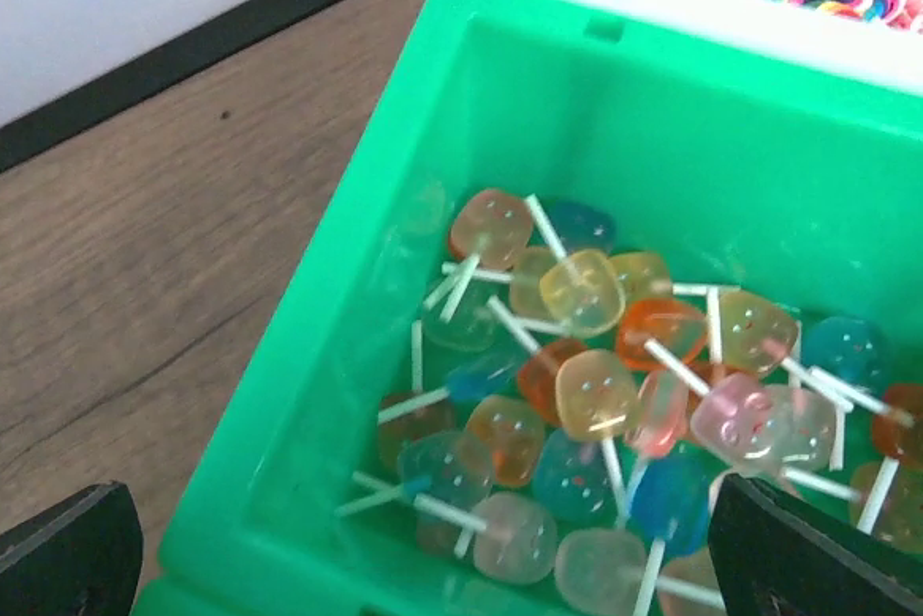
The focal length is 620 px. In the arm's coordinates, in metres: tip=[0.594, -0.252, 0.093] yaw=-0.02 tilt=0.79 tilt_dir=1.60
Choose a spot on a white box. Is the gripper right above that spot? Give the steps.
White box: at (879, 54)
Spot straight below the gripper: (438, 521)
Gap right in the picture: about 0.087 m
Gap up in the picture: about 0.083 m
Picture right, in the arm's axes = (cos(yaw), sin(yaw)) = (cos(-0.02), sin(-0.02)) = (1.000, -0.020)
Picture up, in the arm's axes = (-sin(yaw), cos(yaw)) = (0.020, 1.000)
Move = gap right * picture right + gap up * picture up = 0.087 * (1.000, -0.020) + 0.083 * (0.020, 1.000) = (0.089, 0.081) m
New position = tip + move = (0.594, -0.252) + (0.089, 0.081) = (0.683, -0.171) m
Length of the move = sqrt(0.089^2 + 0.081^2) = 0.120 m
Lined up (within 0.02 m)? 0.120 >= 0.02, so no
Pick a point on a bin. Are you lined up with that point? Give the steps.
Bin: at (767, 173)
Spot straight below the gripper: (438, 521)
Gap right in the picture: about 0.076 m
Gap up in the picture: about 0.073 m
Picture right, in the arm's axes = (cos(yaw), sin(yaw)) = (cos(-0.02), sin(-0.02)) = (1.000, -0.020)
Picture up, in the arm's axes = (-sin(yaw), cos(yaw)) = (0.020, 1.000)
Move = gap right * picture right + gap up * picture up = 0.076 * (1.000, -0.020) + 0.073 * (0.020, 1.000) = (0.077, 0.071) m
New position = tip + move = (0.594, -0.252) + (0.077, 0.071) = (0.671, -0.181) m
Length of the move = sqrt(0.077^2 + 0.071^2) = 0.105 m
Lined up (within 0.02 m)? 0.105 >= 0.02, so no
